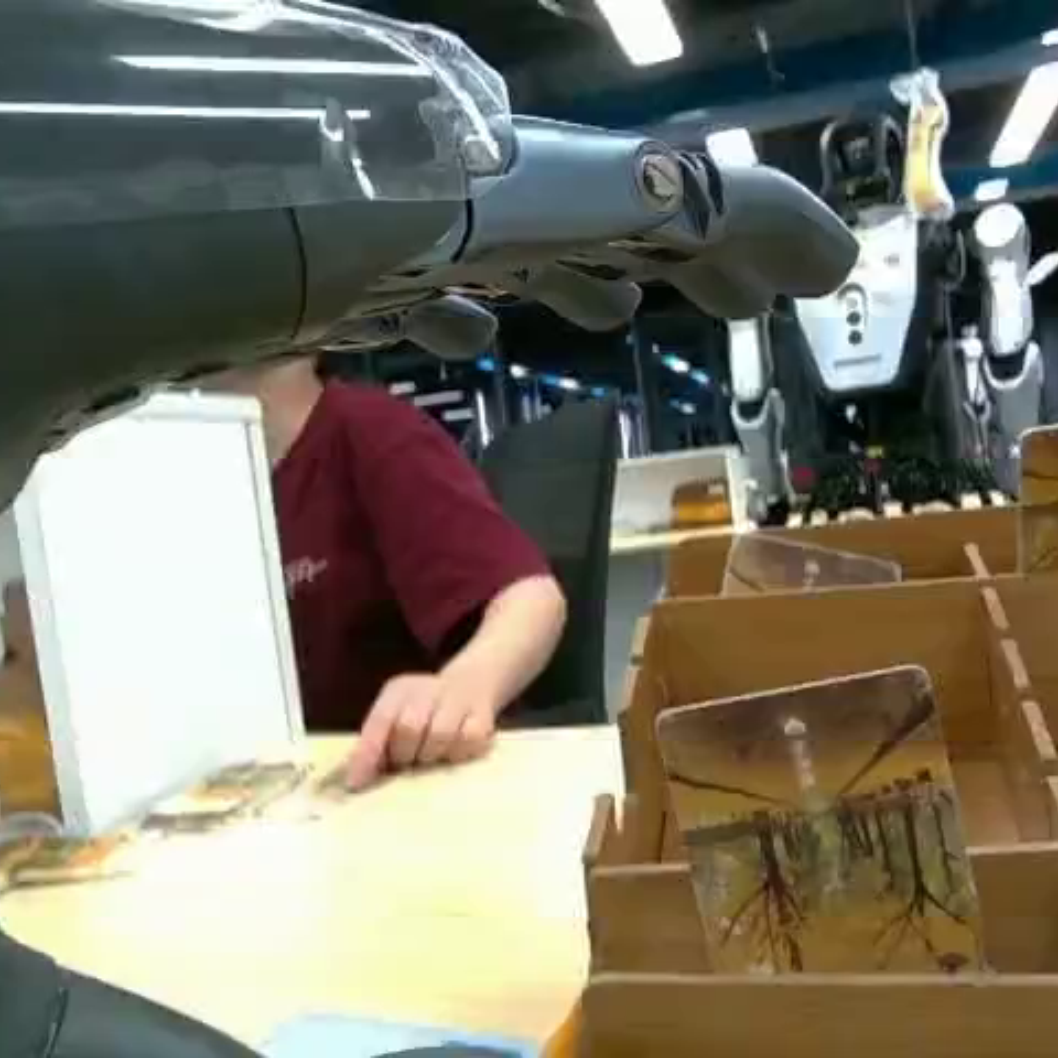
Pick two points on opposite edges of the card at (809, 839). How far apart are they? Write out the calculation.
Real size ≈ 5.2 cm
Endpoints: (689, 862), (960, 811)
Apparent size = √((960 − 689)² + (862 − 811)²) = 276 px
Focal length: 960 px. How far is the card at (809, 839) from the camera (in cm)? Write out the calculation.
Depth = focal length × real size / apparent size = 960 × 5.2 / 276 = 18.1 cm
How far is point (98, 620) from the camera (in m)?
0.545
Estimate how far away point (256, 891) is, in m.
0.453
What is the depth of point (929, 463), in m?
2.150
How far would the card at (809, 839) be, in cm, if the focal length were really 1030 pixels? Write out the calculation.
Depth = focal length × real size / apparent size = 1030 × 5.2 / 276 = 19.4 cm
